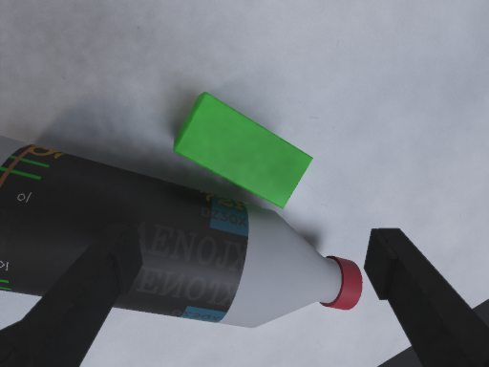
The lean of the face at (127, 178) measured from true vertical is 12°.
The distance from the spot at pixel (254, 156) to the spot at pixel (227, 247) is 4 cm.
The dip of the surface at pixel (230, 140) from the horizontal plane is 0°.
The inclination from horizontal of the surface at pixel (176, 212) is 52°.
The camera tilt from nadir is 18°.
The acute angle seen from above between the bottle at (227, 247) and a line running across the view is 19°.
